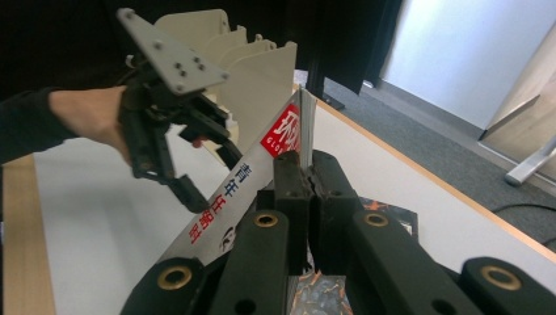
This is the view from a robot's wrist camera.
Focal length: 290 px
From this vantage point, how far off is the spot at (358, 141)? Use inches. 20.7 in
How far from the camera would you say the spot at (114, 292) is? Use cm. 30.4 cm
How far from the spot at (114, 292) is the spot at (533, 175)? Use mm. 1885 mm
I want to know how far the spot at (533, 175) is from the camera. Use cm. 145.3 cm
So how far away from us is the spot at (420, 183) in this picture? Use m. 0.450 m
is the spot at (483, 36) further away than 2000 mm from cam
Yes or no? no
